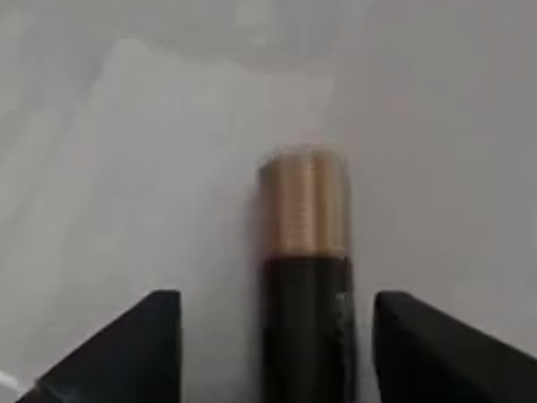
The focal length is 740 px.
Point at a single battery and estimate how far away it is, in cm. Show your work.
Location: (302, 329)
Edge pixels: (258, 322), (351, 320)
Size in the image = sqrt((351 - 258)^2 + (322 - 320)^2) = 93 px
Real size ≈ 1.4 cm
Depth = focal length * real size / size in the image = 740 * 1.4 / 93 = 11.1 cm
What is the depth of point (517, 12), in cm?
14.3
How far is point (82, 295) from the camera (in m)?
0.12
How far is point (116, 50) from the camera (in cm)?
13.2
